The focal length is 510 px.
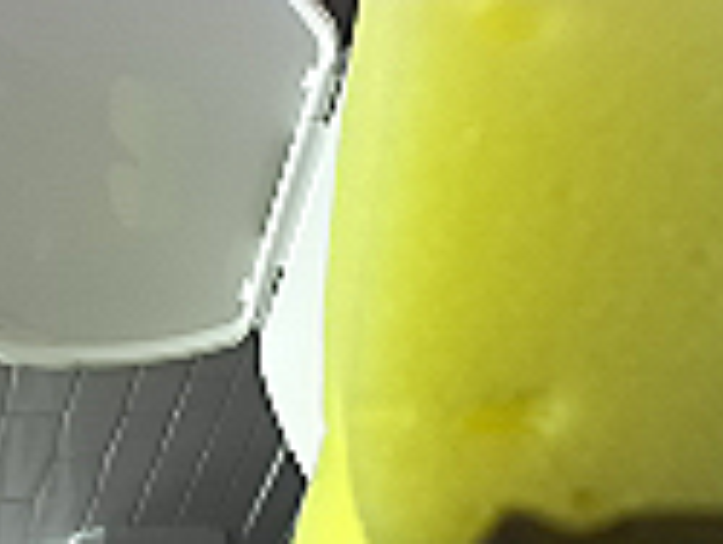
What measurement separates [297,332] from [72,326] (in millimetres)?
180

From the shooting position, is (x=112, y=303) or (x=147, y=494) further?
(x=147, y=494)

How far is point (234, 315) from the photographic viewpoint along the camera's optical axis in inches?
17.80

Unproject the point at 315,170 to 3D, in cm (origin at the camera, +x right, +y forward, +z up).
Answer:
(-3.9, 42.5, 8.5)

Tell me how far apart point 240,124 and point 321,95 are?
0.072 m

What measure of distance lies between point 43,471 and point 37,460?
1.01 inches

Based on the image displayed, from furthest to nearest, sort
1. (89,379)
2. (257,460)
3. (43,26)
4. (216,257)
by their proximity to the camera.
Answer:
(257,460) > (89,379) > (216,257) > (43,26)

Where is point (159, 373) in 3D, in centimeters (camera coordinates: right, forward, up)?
(-32.0, 79.4, -16.0)

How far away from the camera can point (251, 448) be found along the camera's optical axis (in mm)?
957

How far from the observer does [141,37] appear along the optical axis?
382mm

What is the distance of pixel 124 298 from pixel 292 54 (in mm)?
246

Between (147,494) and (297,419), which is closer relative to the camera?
(297,419)

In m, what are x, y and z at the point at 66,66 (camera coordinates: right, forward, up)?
(-0.213, 0.361, 0.148)

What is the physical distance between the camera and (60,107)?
0.365 m

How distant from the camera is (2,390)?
0.684m

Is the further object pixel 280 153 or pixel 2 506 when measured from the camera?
pixel 2 506

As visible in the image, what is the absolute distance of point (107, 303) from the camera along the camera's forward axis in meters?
0.408

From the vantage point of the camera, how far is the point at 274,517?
1.065 meters

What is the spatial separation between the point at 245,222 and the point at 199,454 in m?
0.622

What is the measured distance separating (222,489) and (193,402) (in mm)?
226

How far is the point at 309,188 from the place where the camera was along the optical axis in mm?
428

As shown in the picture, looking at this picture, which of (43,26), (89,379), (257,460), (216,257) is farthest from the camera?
(257,460)

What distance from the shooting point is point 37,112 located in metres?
0.359
